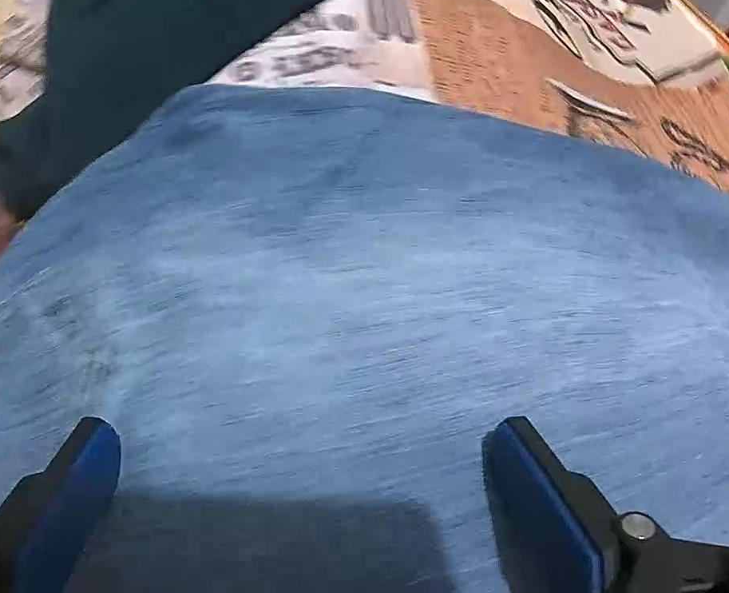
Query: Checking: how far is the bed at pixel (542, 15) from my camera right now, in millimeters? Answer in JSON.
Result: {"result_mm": 339}
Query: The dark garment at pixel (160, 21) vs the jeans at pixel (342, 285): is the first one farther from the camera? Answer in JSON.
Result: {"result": true}
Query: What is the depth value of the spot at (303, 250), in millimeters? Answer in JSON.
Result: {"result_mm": 154}
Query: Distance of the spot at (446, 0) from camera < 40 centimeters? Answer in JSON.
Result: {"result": true}
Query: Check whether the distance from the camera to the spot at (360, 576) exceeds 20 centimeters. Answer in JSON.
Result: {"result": false}
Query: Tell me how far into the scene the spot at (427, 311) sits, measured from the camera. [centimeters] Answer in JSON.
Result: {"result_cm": 14.6}
